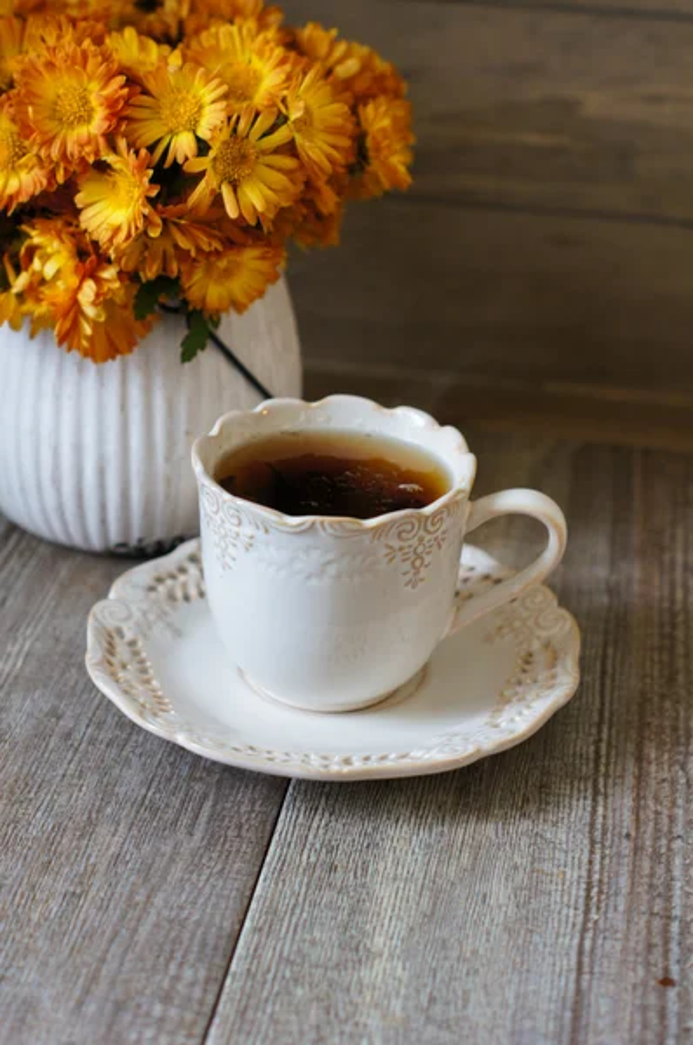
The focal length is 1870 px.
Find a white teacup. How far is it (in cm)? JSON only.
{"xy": [347, 570], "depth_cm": 54.8}
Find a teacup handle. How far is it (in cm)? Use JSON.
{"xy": [530, 572], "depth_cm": 59.0}
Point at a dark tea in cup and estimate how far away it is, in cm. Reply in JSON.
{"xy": [333, 474], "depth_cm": 58.7}
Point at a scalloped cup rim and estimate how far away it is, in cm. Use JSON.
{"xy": [345, 401], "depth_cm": 60.4}
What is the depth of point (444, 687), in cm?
59.7
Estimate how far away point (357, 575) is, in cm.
55.0
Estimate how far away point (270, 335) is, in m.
0.67
